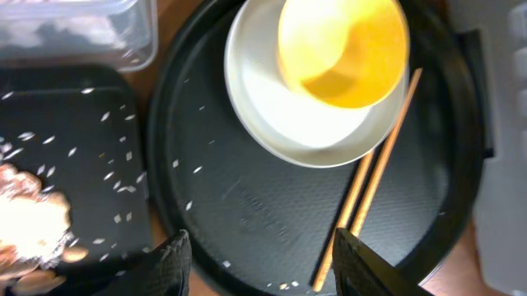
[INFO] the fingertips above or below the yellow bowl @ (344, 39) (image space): Below.
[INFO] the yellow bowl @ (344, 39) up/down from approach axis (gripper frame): 2 inches up.
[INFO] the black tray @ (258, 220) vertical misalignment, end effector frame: 4 inches down.
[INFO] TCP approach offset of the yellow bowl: 9 inches.
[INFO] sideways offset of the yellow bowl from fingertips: 3 inches to the right.
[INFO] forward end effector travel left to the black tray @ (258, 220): 5 inches.
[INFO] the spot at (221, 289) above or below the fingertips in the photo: Below.
